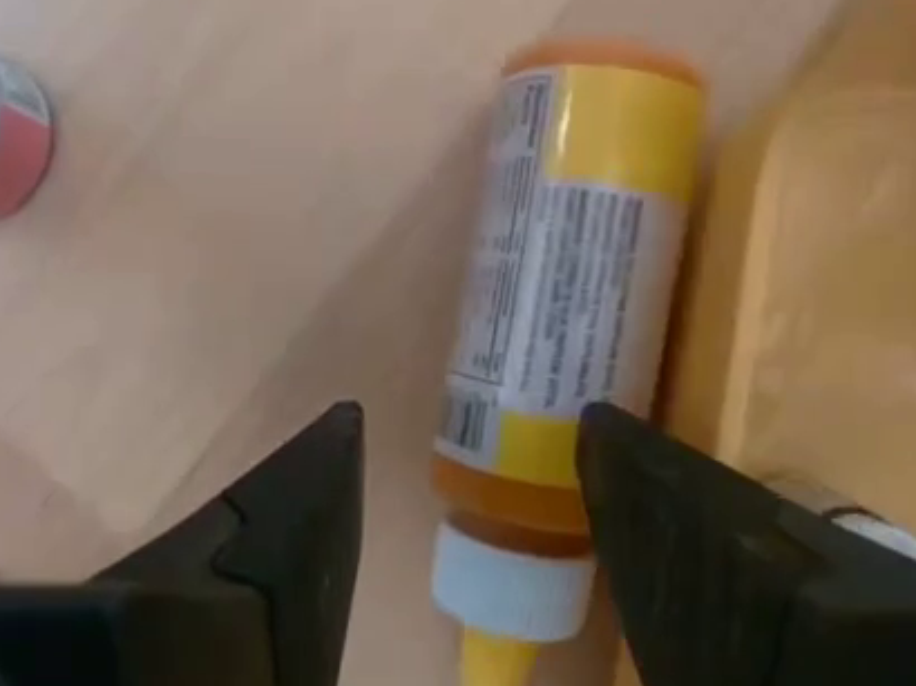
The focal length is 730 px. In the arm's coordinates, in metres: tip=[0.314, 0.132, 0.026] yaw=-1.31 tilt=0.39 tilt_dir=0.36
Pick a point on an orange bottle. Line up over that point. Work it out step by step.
Orange bottle: at (559, 327)
Where the gripper would land: (457, 438)
Error right in the image: about 0.016 m
Error up in the image: about 0.018 m
Image right, in the arm's axes = (cos(yaw), sin(yaw)) = (cos(-1.31), sin(-1.31)) = (0.258, -0.966)
Image up, in the arm's axes = (-sin(yaw), cos(yaw)) = (0.966, 0.258)
Move = error right * image right + error up * image up = 0.016 * (0.258, -0.966) + 0.018 * (0.966, 0.258) = (0.022, -0.011) m
New position = tip + move = (0.314, 0.132) + (0.022, -0.011) = (0.336, 0.121) m
Length of the move = sqrt(0.022^2 + (-0.011)^2) = 0.025 m
Already lined up (within 0.02 m)? 0.025 >= 0.02, so no
